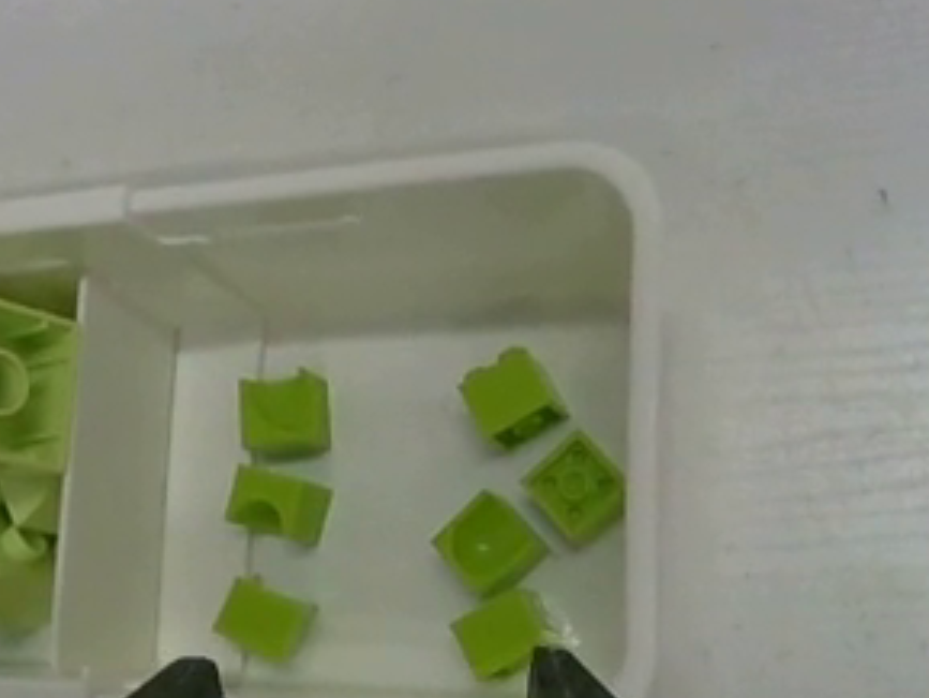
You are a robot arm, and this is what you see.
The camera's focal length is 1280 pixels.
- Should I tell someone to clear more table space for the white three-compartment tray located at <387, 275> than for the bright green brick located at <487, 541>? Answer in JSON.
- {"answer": "yes"}
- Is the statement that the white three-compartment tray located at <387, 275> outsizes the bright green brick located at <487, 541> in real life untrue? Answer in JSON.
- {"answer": "no"}
